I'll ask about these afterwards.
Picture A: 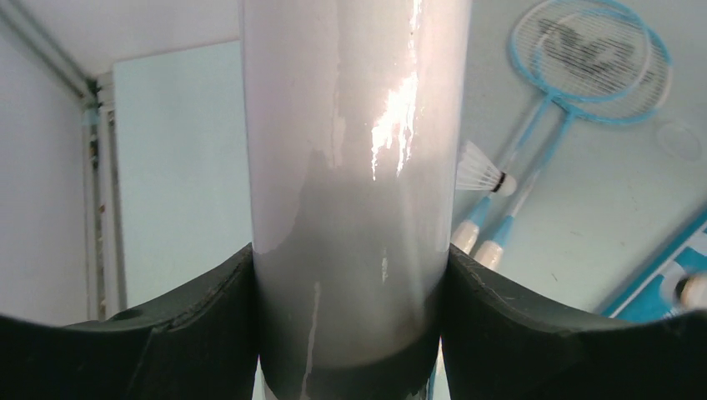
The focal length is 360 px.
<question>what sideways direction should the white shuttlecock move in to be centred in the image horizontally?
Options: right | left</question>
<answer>left</answer>
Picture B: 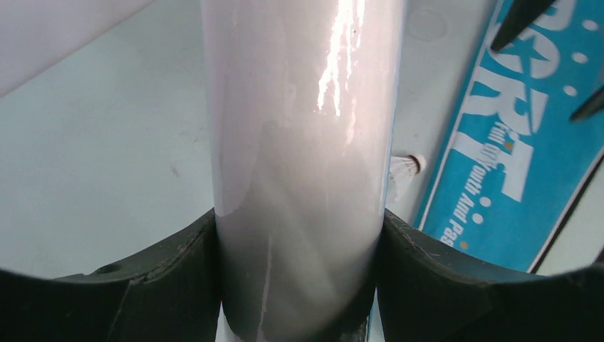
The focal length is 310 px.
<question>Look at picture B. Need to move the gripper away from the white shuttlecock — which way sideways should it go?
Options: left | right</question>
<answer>left</answer>
